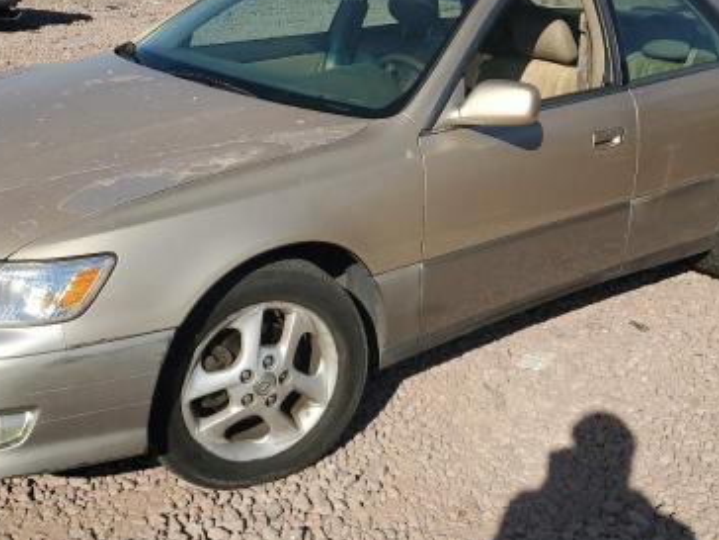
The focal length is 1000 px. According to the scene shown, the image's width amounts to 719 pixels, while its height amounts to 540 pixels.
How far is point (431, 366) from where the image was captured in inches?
154

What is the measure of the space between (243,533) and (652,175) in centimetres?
226

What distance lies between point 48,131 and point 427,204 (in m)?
1.24

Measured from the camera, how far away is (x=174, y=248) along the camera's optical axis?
2.62m

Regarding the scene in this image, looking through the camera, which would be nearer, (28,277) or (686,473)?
(28,277)

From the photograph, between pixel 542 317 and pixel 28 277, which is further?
pixel 542 317

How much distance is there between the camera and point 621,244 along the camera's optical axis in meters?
4.08

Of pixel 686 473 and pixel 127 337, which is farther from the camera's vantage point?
pixel 686 473

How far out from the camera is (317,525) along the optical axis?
294 cm

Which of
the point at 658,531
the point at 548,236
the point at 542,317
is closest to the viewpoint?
the point at 658,531

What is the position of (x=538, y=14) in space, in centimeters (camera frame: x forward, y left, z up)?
(388, -70, 100)

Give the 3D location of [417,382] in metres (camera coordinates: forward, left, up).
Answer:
(3.78, -0.22, -0.42)

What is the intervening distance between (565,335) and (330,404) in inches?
58.9

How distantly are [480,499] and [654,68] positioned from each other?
81.0 inches

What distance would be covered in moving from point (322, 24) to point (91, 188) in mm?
1657

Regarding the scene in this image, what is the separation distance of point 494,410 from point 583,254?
744mm

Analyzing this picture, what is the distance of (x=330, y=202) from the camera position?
9.68ft

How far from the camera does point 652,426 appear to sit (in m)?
3.63

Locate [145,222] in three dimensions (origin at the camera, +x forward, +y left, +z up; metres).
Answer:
(2.60, 0.56, 0.12)

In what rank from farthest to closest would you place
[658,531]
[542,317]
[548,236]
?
[542,317], [548,236], [658,531]

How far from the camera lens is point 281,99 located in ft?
11.2

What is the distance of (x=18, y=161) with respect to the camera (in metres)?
2.91

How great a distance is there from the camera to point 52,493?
9.79 feet
